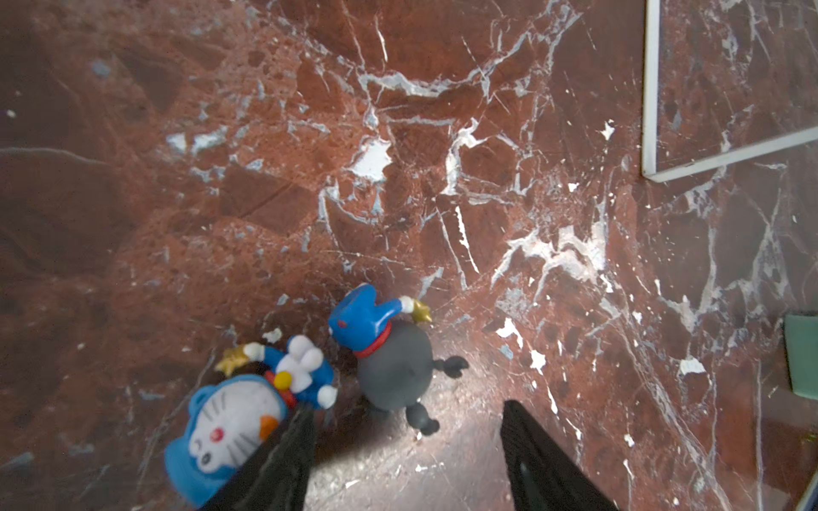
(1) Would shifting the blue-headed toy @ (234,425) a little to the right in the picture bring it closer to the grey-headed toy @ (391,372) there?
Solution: Yes.
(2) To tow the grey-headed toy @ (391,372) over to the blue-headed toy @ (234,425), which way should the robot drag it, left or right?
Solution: Left.
